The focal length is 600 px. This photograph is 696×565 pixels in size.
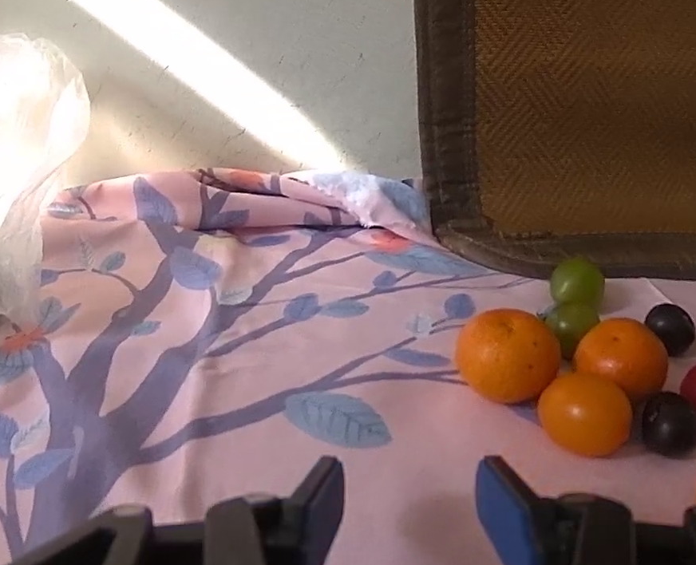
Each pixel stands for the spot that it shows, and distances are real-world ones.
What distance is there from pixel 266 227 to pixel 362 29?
14.3 centimetres

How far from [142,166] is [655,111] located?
1.193 ft

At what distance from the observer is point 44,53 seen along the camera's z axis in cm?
32.1

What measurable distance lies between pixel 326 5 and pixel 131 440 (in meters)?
0.283

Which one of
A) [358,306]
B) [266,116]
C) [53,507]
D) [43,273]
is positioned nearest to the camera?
[53,507]

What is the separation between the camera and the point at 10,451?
7.93 inches

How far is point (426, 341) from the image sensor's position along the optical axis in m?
0.270

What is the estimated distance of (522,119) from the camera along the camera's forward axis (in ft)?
1.242

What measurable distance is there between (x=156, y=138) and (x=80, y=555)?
355mm

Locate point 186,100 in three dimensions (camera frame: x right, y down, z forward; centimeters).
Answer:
(-11.1, -12.4, 38.1)

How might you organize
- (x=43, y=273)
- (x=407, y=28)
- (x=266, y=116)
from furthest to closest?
(x=266, y=116)
(x=407, y=28)
(x=43, y=273)

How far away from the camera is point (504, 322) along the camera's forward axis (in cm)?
22.8

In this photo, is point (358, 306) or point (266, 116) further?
point (266, 116)

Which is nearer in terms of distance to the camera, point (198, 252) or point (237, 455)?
point (237, 455)

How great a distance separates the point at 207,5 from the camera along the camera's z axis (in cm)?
34.8

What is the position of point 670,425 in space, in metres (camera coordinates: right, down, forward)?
(0.118, 0.051, 0.191)

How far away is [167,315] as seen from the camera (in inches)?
11.33

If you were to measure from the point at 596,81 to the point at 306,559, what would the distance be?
364 millimetres

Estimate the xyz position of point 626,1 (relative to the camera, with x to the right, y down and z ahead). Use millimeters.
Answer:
(178, -193, 335)

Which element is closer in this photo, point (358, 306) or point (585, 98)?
point (358, 306)

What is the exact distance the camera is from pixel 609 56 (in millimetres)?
351

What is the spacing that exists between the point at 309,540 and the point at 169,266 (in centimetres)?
25.8

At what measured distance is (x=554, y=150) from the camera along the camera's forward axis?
0.388 m
